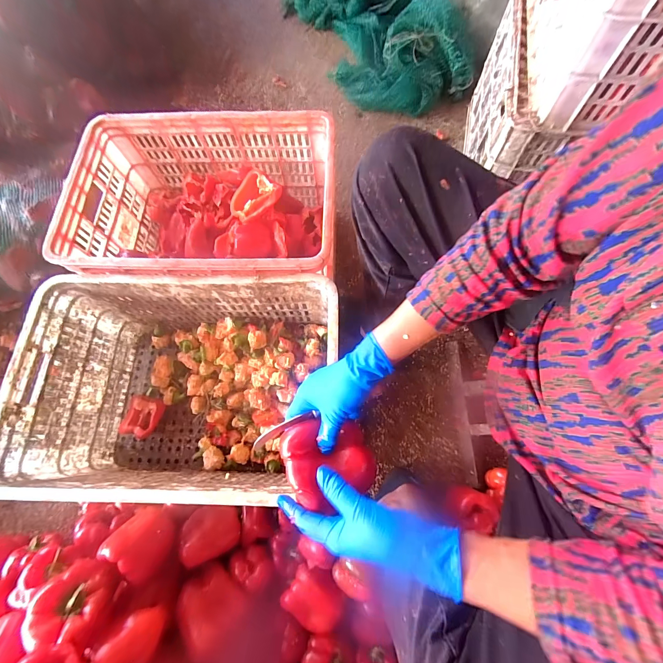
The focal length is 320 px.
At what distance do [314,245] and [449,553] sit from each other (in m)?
0.644

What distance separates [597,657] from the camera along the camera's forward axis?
23.7 centimetres

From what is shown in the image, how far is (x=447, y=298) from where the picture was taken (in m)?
0.328

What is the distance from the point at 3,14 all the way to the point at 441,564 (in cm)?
156.2

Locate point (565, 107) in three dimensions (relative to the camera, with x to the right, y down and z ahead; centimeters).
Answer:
(41.0, -39.2, 55.6)

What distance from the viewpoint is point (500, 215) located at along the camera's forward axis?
0.303 m

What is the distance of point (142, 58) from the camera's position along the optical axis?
104.3 cm

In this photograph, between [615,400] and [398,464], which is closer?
[615,400]

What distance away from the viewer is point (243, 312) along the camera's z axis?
2.200 ft

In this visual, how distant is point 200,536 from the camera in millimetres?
562

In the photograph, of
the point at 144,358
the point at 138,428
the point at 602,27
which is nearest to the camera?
the point at 602,27

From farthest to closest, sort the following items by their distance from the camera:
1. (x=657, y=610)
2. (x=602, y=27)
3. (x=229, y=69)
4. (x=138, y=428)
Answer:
(x=229, y=69), (x=138, y=428), (x=602, y=27), (x=657, y=610)

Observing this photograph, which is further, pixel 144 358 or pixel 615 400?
pixel 144 358

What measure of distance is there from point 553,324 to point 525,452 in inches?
6.26

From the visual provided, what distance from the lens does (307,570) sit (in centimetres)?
55.9

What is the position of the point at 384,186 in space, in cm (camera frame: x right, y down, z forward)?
(6.8, -18.6, 40.5)

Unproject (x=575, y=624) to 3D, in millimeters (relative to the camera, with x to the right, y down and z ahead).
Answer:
(188, 226, 245)

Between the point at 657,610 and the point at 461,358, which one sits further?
the point at 461,358

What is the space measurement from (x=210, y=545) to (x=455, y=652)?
1.381ft

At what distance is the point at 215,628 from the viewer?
0.502 meters

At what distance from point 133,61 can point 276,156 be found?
2.516 ft

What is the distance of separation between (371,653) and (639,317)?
64.5 cm

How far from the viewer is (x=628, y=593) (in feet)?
0.800
